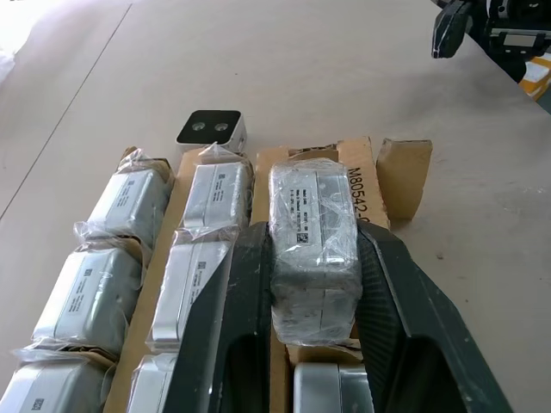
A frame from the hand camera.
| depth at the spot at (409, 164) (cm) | 16 |
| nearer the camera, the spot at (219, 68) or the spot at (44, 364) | spot at (44, 364) |
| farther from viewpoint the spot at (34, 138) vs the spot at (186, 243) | spot at (34, 138) |
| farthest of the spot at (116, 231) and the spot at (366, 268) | spot at (116, 231) |
